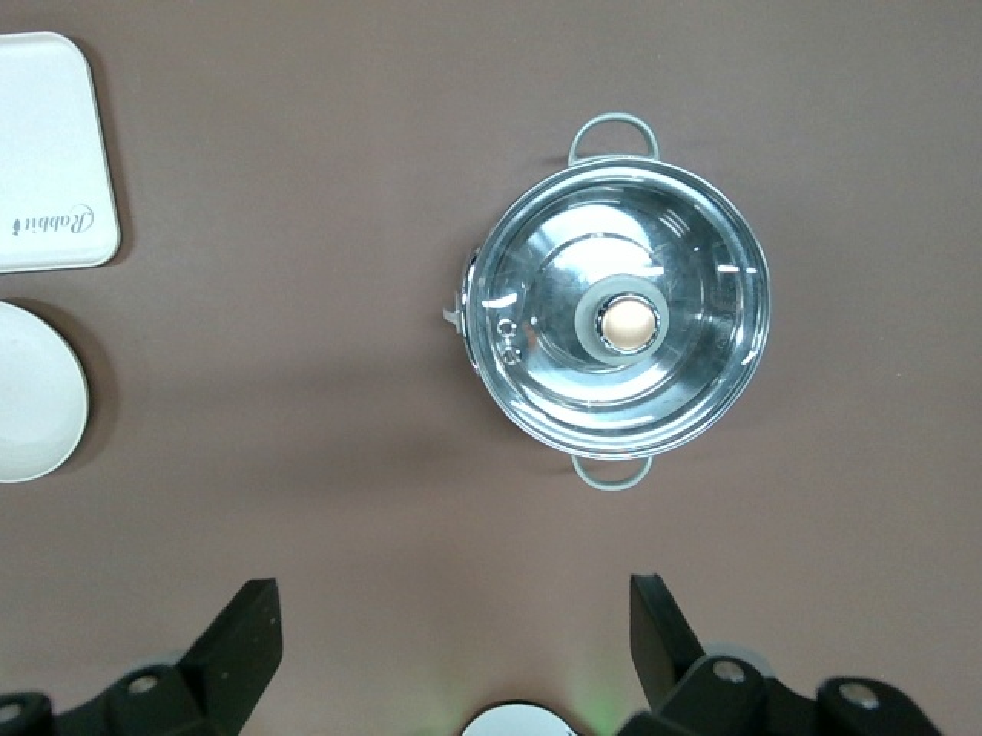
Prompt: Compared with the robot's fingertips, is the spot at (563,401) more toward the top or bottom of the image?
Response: top

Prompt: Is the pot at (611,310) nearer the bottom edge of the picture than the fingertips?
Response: no

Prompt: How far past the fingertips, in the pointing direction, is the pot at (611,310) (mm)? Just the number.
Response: 269

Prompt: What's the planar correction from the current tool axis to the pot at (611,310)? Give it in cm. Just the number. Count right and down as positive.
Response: (9.6, -7.2)

